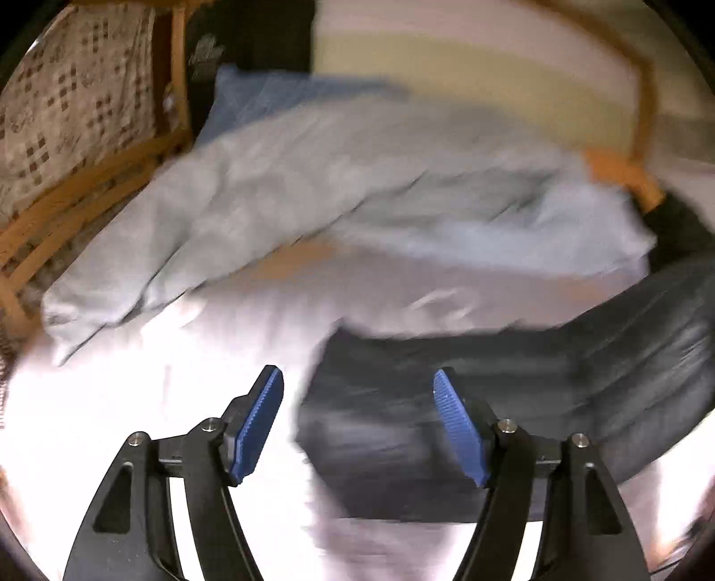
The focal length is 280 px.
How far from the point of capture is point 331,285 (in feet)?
1.415

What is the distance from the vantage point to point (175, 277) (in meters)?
0.395

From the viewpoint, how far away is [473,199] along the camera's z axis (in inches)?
21.50

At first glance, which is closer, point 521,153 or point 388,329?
point 388,329

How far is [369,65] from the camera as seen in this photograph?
68.1 centimetres

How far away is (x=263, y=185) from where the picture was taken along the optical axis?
0.499 metres

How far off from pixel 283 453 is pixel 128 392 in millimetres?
227

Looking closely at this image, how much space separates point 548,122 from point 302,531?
4.240 feet

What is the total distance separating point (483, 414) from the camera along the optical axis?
7.8 centimetres

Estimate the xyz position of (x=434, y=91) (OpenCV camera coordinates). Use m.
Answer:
(0.270, -0.710, 0.718)

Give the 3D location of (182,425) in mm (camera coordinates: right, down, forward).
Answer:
(-190, 140, 234)

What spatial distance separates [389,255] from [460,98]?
720 millimetres

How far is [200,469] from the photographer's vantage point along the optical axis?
0.052 m

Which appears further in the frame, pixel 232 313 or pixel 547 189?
pixel 547 189

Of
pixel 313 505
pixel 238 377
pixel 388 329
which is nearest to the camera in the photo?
pixel 313 505

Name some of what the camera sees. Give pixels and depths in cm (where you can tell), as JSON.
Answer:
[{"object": "light grey-blue duvet", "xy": [335, 197], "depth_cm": 51.5}, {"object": "white bed sheet", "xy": [90, 425]}, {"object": "dark navy puffer jacket", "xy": [514, 393]}, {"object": "blue pillow", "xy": [268, 98], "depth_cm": 66.5}]

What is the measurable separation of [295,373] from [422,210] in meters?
0.416

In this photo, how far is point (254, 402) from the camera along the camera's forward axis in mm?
84
